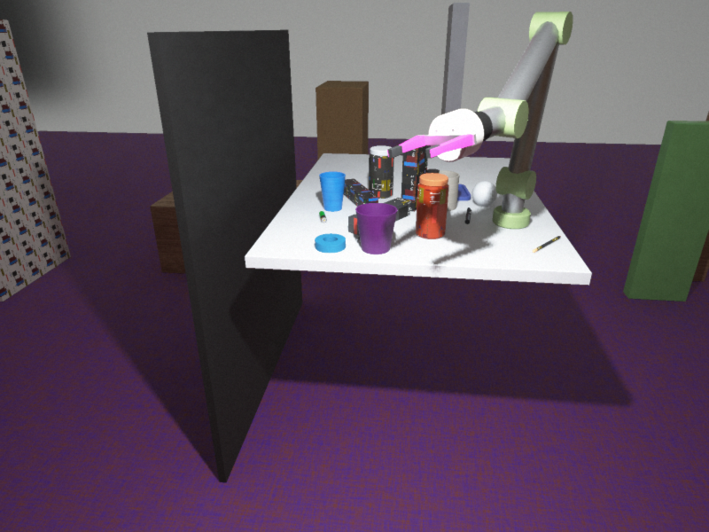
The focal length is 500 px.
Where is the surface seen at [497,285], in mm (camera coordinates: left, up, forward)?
(-685, -91, 2408)

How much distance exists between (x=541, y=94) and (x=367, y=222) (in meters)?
0.502

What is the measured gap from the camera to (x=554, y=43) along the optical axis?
3.495ft

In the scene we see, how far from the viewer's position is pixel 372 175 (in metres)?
1.400

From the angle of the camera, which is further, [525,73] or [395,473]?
[395,473]

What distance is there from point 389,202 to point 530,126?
1.215 feet

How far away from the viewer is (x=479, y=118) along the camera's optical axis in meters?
0.855

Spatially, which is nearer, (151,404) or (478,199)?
(478,199)

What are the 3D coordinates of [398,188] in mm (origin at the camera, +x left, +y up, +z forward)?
(-132, 234, 1517)

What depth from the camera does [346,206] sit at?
1367mm

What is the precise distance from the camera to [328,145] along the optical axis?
2853mm

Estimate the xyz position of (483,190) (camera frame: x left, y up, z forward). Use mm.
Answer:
(-340, 200, 1325)

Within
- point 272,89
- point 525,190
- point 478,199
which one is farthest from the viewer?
point 272,89

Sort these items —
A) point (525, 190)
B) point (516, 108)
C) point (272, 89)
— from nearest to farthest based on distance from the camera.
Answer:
1. point (516, 108)
2. point (525, 190)
3. point (272, 89)

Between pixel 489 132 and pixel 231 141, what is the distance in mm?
685

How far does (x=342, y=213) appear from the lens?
1.315 metres

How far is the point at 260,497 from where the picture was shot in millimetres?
1319

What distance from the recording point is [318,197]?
1.439 meters

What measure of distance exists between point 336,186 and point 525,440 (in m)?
0.938

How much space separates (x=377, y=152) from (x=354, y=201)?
145mm

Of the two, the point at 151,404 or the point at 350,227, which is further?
the point at 151,404

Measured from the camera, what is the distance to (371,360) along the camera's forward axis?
6.114 ft

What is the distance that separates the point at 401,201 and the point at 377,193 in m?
0.158
